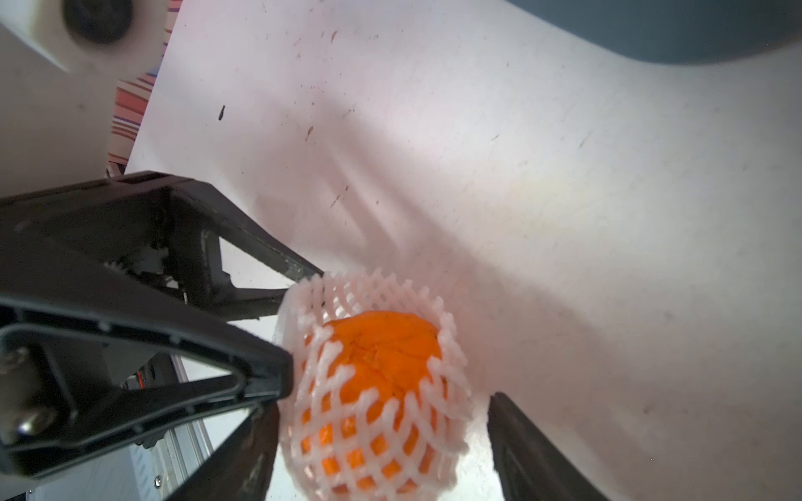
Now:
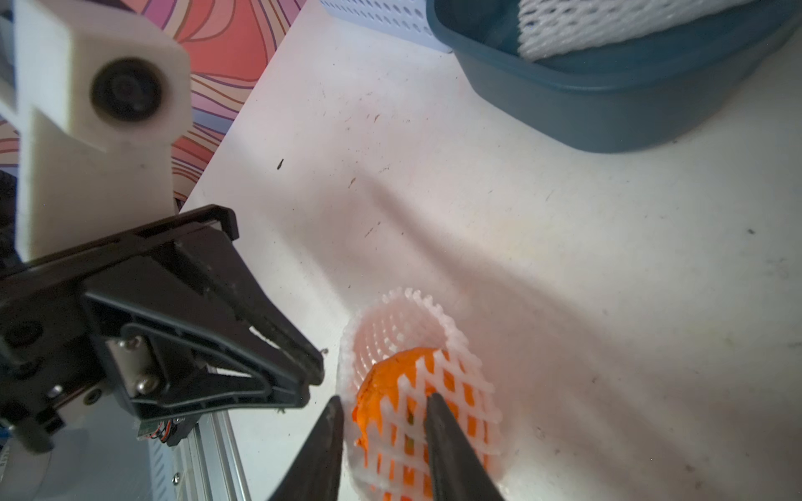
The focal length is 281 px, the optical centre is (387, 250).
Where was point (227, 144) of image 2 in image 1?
[161, 88]
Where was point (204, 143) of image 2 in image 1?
[132, 89]
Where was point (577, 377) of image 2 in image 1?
[620, 403]
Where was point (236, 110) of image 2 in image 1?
[165, 42]
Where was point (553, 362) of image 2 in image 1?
[586, 380]
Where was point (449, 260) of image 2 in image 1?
[440, 238]
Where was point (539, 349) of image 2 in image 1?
[566, 362]
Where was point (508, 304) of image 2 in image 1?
[523, 300]
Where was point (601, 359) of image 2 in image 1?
[657, 380]
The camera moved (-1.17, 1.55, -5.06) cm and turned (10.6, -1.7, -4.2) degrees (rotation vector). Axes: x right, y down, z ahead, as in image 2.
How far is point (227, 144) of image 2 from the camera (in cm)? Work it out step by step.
In image 1: (161, 88)
Lens distortion: small, but non-square pixels can throw off triangulation
Estimated depth ≈ 44.7 cm
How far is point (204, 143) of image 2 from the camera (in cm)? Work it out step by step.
In image 1: (132, 89)
Lens distortion: small, but non-square pixels can throw off triangulation
Estimated depth ≈ 51.6 cm
